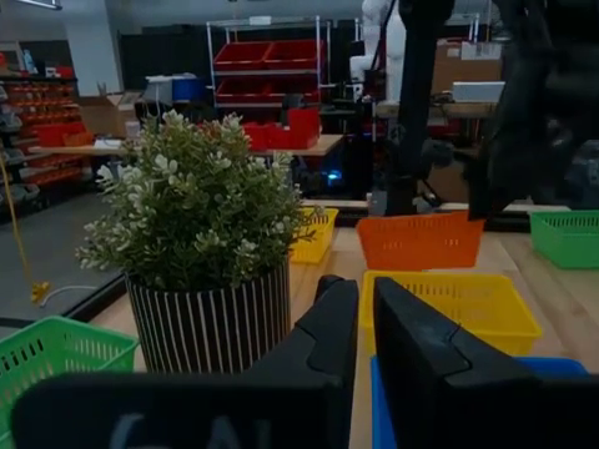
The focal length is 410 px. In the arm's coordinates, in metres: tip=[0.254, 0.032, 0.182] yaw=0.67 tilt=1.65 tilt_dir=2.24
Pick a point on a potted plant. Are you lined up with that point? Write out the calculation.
Potted plant: at (205, 220)
Going straight down, the gripper lands: below the image
Gap right in the image ≈ -0.100 m
Gap up in the image ≈ 0.165 m
Image right, in the arm's axes = (cos(yaw), sin(yaw)) = (cos(0.67), sin(0.67)) = (0.784, 0.621)
Image up, in the arm's axes = (-sin(yaw), cos(yaw)) = (-0.621, 0.784)
Move = gap right × image right + gap up × image up = -0.100 × (0.784, 0.621) + 0.165 × (-0.621, 0.784) = (-0.181, 0.067) m
New position = tip + move = (0.254, 0.032) + (-0.181, 0.067) = (0.073, 0.099) m
Length of the move = √((-0.181)² + 0.067²) = 0.193 m
Lined up (within 0.02 m)? 0.193 ≥ 0.02, so no
